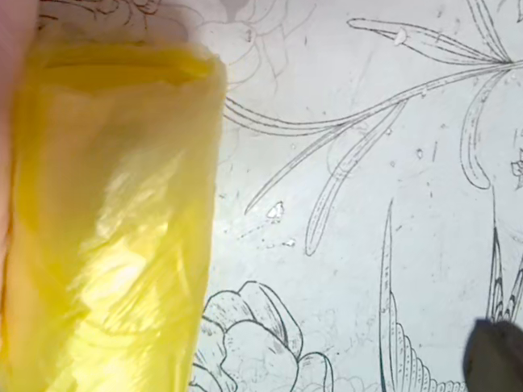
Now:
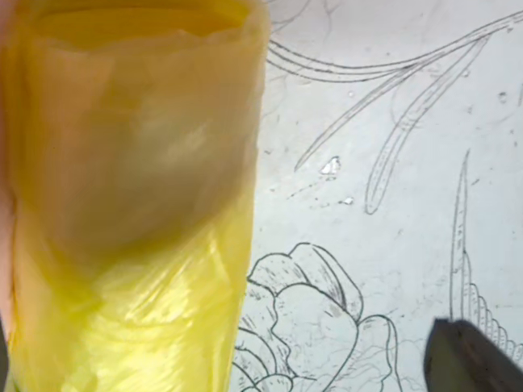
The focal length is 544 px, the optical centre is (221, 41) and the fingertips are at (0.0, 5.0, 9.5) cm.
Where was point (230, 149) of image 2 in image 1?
[198, 180]
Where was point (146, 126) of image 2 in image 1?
[131, 158]
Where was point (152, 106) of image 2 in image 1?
[138, 142]
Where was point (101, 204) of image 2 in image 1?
[90, 223]
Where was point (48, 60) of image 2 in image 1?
[55, 101]
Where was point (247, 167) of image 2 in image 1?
[208, 202]
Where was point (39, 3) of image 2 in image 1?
[45, 57]
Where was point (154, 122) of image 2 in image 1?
[138, 154]
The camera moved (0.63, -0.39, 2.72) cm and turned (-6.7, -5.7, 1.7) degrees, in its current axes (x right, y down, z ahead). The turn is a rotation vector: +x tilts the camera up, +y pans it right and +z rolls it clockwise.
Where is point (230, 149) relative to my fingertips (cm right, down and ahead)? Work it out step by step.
Match in image 1: (198, 180)
Lens distortion: small, but non-square pixels can throw off triangulation
Depth by eye ≈ 10.8 cm
Right of the camera = (x − centre x) × depth ÷ focal length = (230 − 221) × 10.8 ÷ 544 = 0.2 cm
Down from the camera = (y − centre y) × depth ÷ focal length = (149 − 41) × 10.8 ÷ 544 = 2.1 cm
From the fingertips = (right, down, depth) − fingertips = (0.2, 2.1, 10.8) − (0.0, 5.0, 9.5) = (0.2, -2.9, 1.3) cm
Would closing now pinch that exact spot? no
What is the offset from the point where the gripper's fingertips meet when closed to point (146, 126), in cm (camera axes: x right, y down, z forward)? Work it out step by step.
Match in image 1: (131, 158)
Lens distortion: small
Corrected for the turn = (131, 158) rotated by (6.7, 5.7, -1.7) degrees = (190, 94)
Parallax in x = 190 − 146 = 44 px
Pixels from centre = 190 − 221 = -31 px
Depth = (focal length × move right − pixels from centre × move ahead) ÷ parallax = (544 × 0.63 − (-31) × 2.72) ÷ 44 = (342.72 − (-84.32)) ÷ 44 = 427.04 ÷ 44 = 9.7 cm
Right of the camera = (x − centre x) × depth ÷ focal length = (146 − 221) × 9.7 ÷ 544 = -1.3 cm
Down from the camera = (y − centre y) × depth ÷ focal length = (126 − 41) × 9.7 ÷ 544 = 1.5 cm
From the fingertips = (right, down, depth) − fingertips = (-1.3, 1.5, 9.7) − (0.0, 5.0, 9.5) = (-1.3, -3.5, 0.2) cm
Would closing now pinch that exact spot? no
